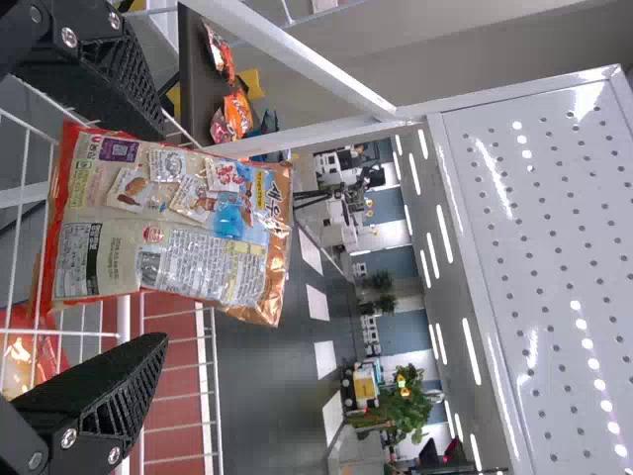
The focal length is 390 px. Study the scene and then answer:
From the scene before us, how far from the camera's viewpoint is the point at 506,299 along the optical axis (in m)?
0.338

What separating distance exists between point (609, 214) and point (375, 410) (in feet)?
23.807

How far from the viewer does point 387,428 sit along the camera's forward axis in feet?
21.978

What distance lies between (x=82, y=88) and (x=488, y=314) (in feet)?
1.083

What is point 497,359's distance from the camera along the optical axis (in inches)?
12.87

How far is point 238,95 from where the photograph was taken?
1418 millimetres

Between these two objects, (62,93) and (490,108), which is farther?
(490,108)

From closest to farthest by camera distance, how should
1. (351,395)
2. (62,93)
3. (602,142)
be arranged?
(62,93) < (602,142) < (351,395)

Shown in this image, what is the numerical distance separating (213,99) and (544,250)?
1.185 meters

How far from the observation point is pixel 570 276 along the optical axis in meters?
0.334

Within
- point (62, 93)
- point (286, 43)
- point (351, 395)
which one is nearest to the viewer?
point (62, 93)

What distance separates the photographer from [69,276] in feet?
0.985

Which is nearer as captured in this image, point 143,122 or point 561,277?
point 143,122

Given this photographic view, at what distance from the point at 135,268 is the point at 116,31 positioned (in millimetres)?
225

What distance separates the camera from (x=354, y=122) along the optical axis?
40.6 centimetres

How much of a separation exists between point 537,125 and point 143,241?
14.74 inches

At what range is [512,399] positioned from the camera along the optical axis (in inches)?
12.50

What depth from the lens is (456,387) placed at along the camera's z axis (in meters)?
6.810

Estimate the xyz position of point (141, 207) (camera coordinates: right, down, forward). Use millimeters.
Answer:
(-148, -23, 320)

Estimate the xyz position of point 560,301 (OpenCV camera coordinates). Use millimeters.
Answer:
(205, 57, 331)

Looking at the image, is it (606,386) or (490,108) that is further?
(490,108)

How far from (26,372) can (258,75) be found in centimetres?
177.8

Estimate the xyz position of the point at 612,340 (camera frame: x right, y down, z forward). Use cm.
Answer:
(23.9, 8.7, 31.7)
